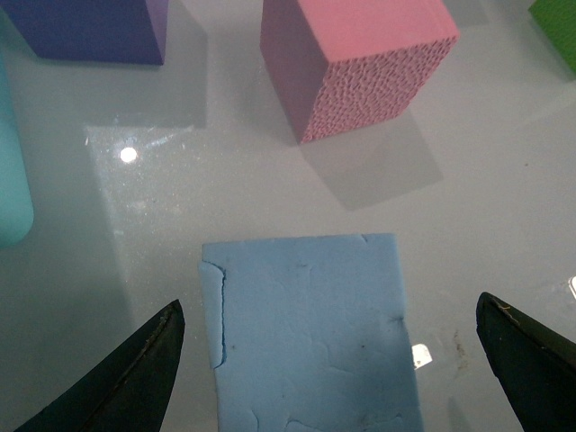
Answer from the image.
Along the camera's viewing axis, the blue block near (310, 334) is 9.7cm out.
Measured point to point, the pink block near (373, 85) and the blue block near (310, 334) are 10.8cm apart.
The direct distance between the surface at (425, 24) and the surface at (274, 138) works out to 8.4cm.
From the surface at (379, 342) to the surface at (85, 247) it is 13.0cm.
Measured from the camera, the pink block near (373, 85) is 15.2cm away.
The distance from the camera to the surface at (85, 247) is 15.6cm.
